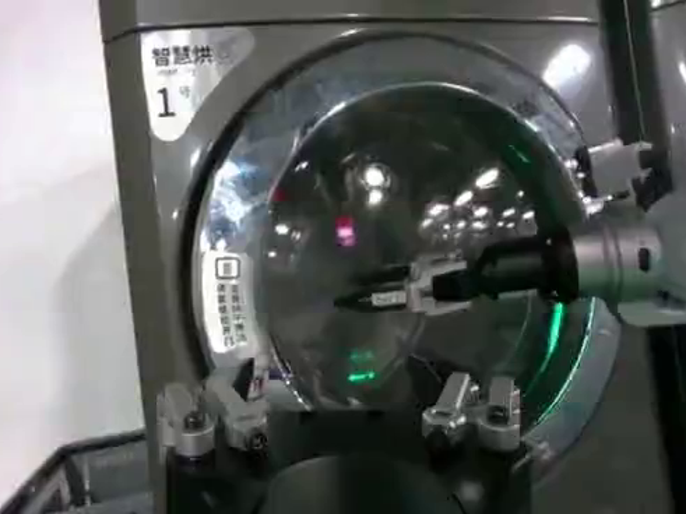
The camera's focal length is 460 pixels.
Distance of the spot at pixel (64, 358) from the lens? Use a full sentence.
The spot at pixel (64, 358) sits 109.9 cm from the camera.

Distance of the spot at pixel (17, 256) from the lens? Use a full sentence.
The spot at pixel (17, 256) sits 108.8 cm from the camera.

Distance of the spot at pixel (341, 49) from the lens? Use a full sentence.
The spot at pixel (341, 49) sits 55.7 cm from the camera.

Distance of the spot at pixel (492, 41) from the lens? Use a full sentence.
The spot at pixel (492, 41) sits 62.2 cm from the camera.

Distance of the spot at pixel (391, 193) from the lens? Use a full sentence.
The spot at pixel (391, 193) sits 59.4 cm from the camera.

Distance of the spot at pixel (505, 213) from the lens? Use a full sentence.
The spot at pixel (505, 213) sits 63.2 cm from the camera.

